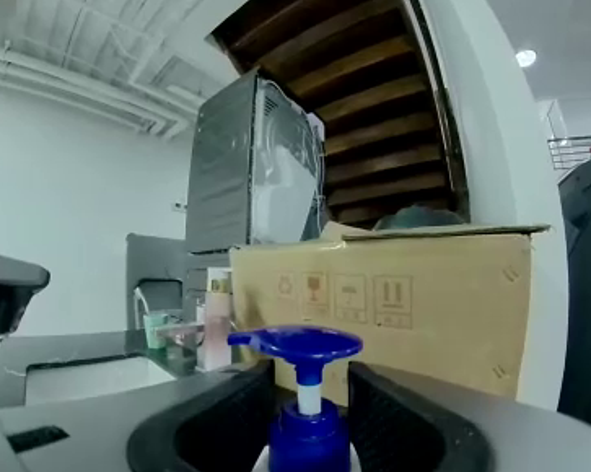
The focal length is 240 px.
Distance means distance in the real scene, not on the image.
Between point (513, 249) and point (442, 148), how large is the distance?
1.822m

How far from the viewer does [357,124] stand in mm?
1882

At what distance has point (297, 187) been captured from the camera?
1.086 metres

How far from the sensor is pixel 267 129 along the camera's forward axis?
102.6 centimetres

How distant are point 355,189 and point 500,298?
225.6cm

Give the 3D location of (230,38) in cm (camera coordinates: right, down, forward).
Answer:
(-52.0, -152.6, 158.5)

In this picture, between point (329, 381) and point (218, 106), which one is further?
point (218, 106)

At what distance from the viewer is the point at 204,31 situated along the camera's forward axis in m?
1.375

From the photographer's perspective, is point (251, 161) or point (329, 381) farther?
point (251, 161)

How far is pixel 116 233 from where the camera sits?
6.903 feet

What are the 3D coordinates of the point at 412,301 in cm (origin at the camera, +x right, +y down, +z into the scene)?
(14.5, 8.2, 27.9)

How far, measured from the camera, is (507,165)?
396mm

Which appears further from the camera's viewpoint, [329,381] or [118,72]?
[118,72]

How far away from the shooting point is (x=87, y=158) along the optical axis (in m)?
1.903

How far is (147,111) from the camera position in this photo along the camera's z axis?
2028mm

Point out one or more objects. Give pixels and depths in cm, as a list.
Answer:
- blue pump (303,423): 8.1 cm
- cardboard box (388,305): 29.8 cm

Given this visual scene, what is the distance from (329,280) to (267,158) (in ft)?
2.589

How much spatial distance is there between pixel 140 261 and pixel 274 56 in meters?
2.092
